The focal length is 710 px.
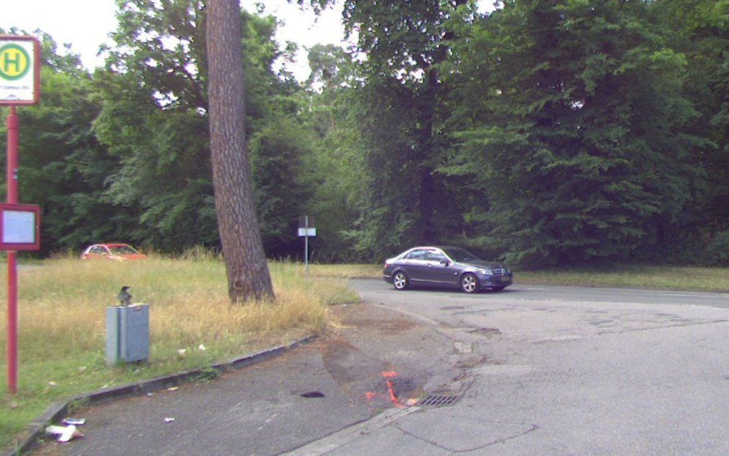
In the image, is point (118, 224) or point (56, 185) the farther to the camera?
point (56, 185)

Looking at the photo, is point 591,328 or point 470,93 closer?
point 591,328

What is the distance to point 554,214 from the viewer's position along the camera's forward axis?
28064 millimetres

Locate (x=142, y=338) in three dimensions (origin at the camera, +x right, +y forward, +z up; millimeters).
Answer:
(-2503, 8487, -1221)

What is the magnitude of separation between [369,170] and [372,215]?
9.55ft

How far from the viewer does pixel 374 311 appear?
16.7m

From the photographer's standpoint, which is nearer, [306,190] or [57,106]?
[306,190]

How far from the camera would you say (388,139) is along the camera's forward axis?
32014mm

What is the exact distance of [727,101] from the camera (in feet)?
102

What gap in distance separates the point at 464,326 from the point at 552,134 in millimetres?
13706

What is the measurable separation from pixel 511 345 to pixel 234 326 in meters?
4.47

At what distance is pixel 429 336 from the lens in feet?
40.9

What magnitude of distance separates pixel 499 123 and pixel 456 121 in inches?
249

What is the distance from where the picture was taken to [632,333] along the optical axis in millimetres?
12028

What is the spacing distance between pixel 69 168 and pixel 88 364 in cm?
4749

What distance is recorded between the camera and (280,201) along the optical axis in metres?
41.3

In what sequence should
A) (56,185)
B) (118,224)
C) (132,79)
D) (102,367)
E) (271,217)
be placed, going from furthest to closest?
(56,185) → (118,224) → (132,79) → (271,217) → (102,367)

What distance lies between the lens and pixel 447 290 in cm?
2215

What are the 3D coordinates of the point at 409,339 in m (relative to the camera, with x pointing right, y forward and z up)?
(0.79, 12.16, -1.84)

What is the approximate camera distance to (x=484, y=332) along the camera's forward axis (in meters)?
13.5

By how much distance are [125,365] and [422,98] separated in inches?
1076

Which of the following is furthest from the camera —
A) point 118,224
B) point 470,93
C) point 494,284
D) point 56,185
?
point 56,185

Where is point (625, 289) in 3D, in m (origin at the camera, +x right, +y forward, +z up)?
(8.12, 21.29, -1.86)
